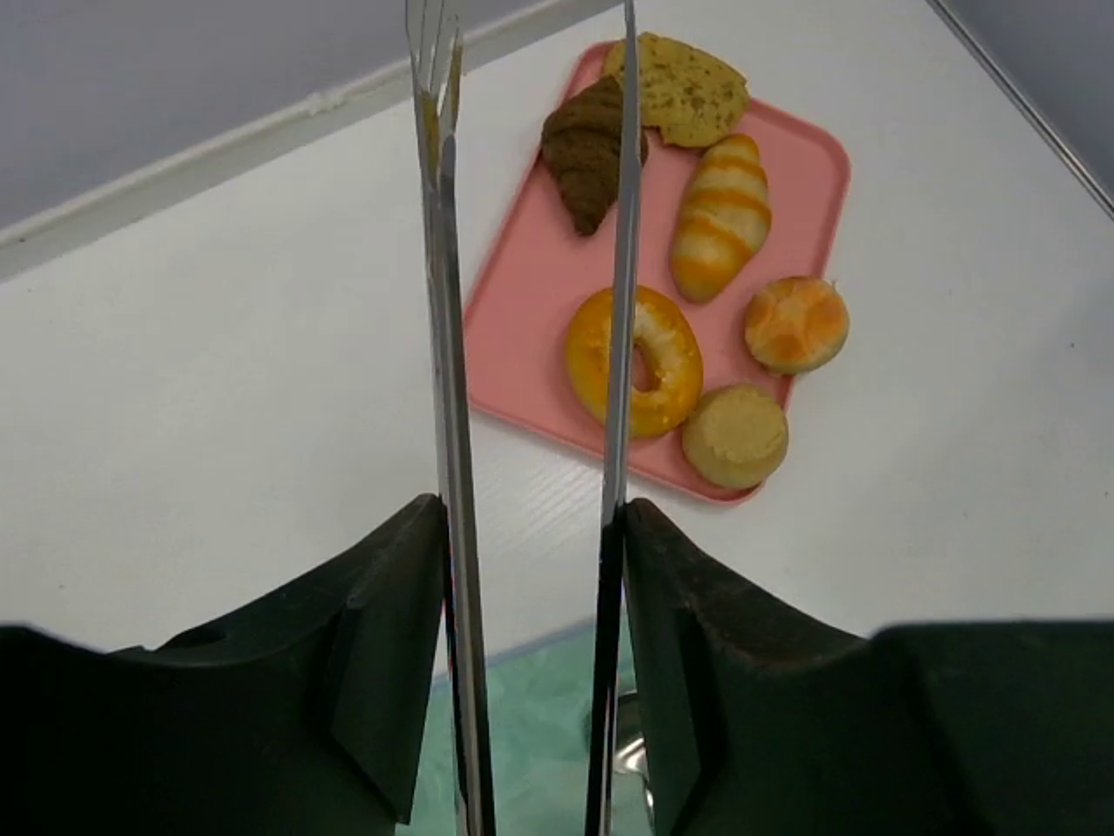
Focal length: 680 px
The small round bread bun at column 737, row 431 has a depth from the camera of 0.407 meters.
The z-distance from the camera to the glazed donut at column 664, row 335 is 0.419 meters.
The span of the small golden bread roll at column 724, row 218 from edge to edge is 0.059 meters.
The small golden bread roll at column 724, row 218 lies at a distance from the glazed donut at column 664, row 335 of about 0.095 meters.
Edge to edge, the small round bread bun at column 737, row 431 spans 0.062 meters.
